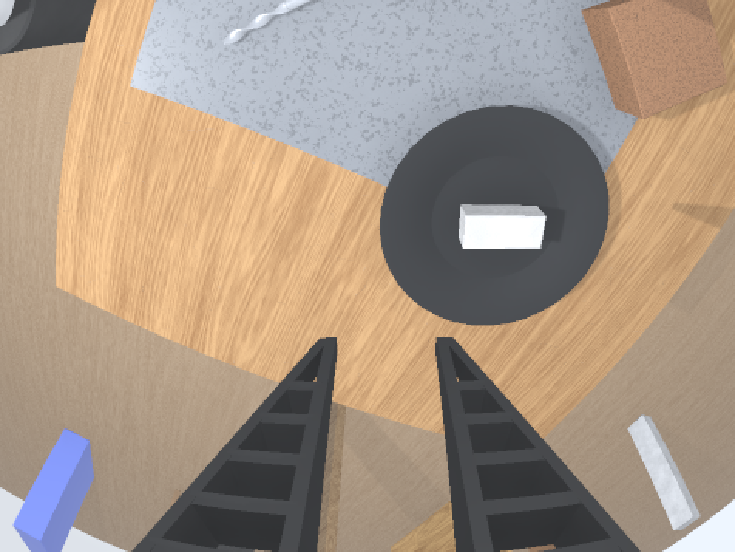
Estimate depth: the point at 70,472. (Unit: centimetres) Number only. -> 182.2
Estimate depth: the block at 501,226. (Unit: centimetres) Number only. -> 29.0
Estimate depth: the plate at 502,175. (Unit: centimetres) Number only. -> 29.4
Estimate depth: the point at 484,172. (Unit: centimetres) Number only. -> 29.4
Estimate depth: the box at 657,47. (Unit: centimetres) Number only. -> 20.4
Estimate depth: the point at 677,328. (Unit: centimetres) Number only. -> 152.7
